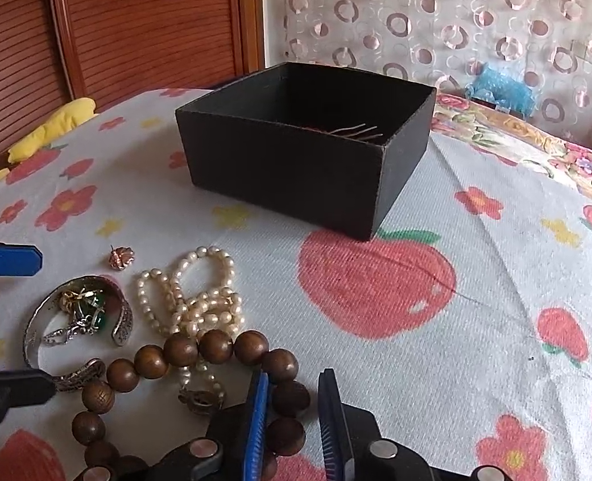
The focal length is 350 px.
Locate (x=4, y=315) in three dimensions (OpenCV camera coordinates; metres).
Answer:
(-0.173, 0.036, 0.151)

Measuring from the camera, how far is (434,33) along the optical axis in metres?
1.608

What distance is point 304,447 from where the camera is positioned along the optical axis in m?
0.106

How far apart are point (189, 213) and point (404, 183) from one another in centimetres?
13.3

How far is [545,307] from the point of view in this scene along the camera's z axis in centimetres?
14.7

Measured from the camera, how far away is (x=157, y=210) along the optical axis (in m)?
0.213

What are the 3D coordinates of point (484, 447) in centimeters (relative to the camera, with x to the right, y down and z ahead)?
(7.1, 7.4, 9.9)

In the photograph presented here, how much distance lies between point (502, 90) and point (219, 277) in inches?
78.57

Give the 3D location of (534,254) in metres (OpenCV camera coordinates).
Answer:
(0.144, 0.003, 0.177)

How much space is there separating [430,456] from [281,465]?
0.174 ft

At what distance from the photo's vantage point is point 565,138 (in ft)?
4.823

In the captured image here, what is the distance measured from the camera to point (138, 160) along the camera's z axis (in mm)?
271

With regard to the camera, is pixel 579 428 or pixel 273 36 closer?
pixel 579 428

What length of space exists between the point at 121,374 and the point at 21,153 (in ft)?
2.041

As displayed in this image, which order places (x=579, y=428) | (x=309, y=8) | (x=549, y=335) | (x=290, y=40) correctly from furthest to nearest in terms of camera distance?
(x=290, y=40) → (x=309, y=8) → (x=549, y=335) → (x=579, y=428)

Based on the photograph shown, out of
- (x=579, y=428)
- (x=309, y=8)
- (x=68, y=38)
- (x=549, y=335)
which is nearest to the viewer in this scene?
(x=579, y=428)

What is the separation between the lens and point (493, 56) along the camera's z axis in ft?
4.976

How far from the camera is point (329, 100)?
0.865ft

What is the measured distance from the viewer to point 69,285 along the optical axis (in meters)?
0.153

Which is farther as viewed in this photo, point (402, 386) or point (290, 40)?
point (290, 40)

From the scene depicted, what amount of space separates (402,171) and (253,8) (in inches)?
90.18

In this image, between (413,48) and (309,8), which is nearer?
(413,48)

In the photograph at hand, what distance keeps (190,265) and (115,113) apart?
0.331 metres
